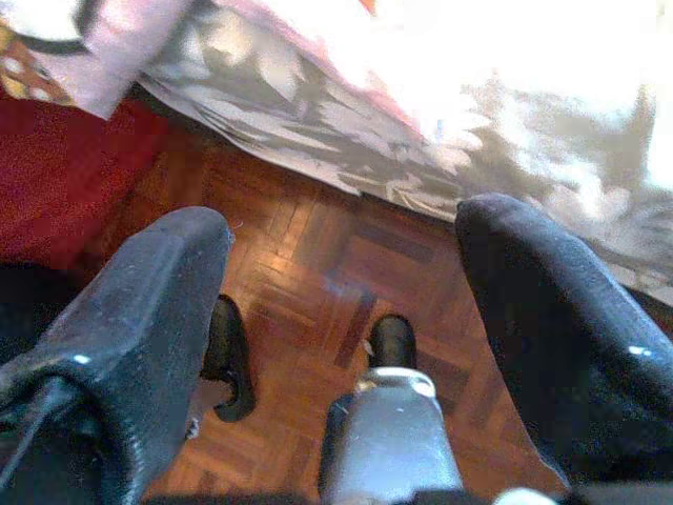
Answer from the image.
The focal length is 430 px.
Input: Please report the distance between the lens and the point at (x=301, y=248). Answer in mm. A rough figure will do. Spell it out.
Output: Six hundred seventy-three millimetres.
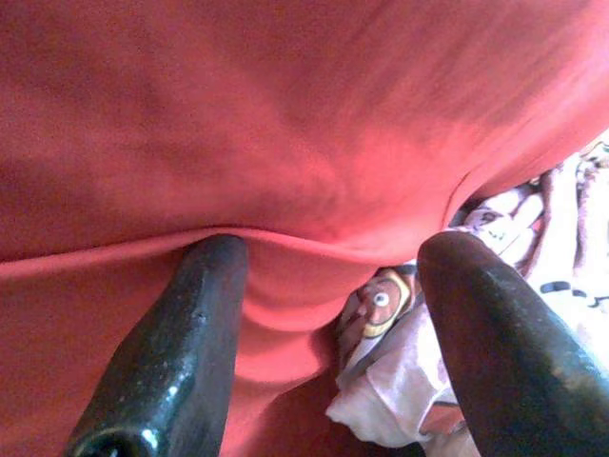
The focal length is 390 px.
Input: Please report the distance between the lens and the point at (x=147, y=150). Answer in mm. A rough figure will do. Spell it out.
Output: Seventy-six millimetres.
